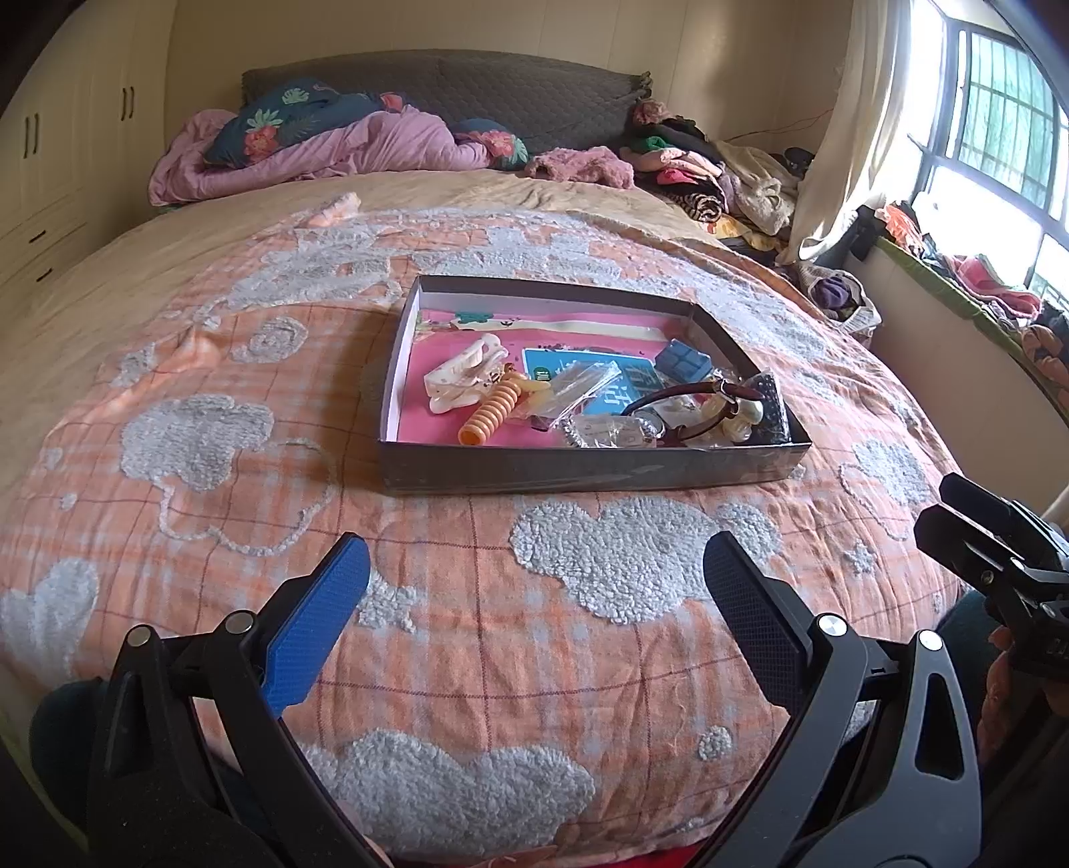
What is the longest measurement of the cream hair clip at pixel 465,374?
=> Approx. 6.8 centimeters
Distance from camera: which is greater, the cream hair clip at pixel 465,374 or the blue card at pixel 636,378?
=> The blue card
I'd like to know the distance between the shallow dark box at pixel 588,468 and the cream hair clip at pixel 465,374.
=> Approx. 10.4 centimeters
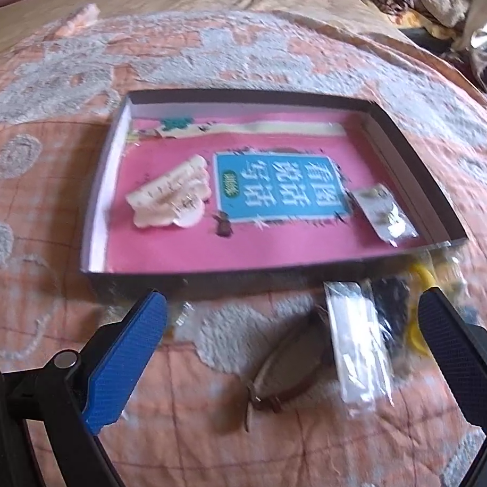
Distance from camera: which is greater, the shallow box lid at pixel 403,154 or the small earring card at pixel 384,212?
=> The shallow box lid
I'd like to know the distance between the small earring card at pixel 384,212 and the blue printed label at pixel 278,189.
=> Approx. 10.0 centimeters
